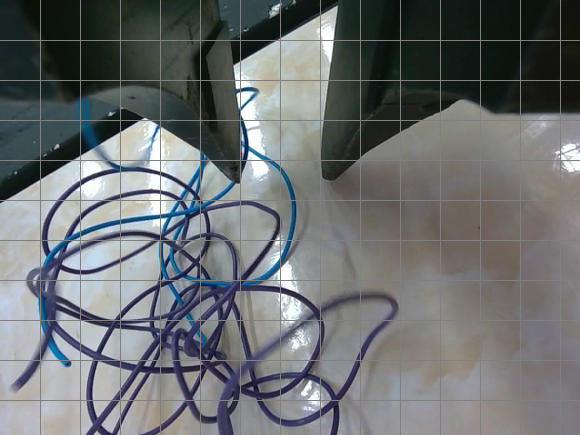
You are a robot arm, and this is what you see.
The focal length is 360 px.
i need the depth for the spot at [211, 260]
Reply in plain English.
The spot at [211, 260] is at a depth of 162 millimeters.
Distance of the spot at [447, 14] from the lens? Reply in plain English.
Judging by eye, the spot at [447, 14] is 46 millimeters from the camera.
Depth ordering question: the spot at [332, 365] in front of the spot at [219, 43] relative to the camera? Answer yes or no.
No.
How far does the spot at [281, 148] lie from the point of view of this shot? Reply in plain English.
The depth of the spot at [281, 148] is 169 millimeters.
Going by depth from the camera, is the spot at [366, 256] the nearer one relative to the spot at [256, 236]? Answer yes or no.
Yes.
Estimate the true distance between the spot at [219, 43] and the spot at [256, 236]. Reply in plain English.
The actual distance between the spot at [219, 43] and the spot at [256, 236] is close to 85 millimeters.
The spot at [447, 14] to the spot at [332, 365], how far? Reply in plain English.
Measured in 3D, the distance from the spot at [447, 14] to the spot at [332, 365] is 110 millimeters.
